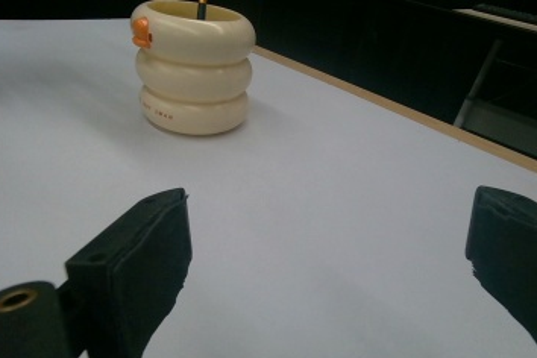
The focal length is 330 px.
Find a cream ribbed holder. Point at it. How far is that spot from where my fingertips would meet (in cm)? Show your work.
Where the fingertips would meet: pixel (325, 201), depth ≈ 11.2 cm
Cream ribbed holder: pixel (191, 61), depth ≈ 26.3 cm
Ahead = object depth − fingertip depth = 26.3 − 11.2 = 15.1 cm
Right of the fingertips ≈ -9.5 cm
Down from the fingertips ≈ -10.3 cm
Straight-line distance = √(ahead² + right² + down²) = √(15.1² + (-9.5)² + (-10.3)²) = 20.6 cm
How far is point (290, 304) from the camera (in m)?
0.181
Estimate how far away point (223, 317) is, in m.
0.168
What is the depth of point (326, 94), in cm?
46.1
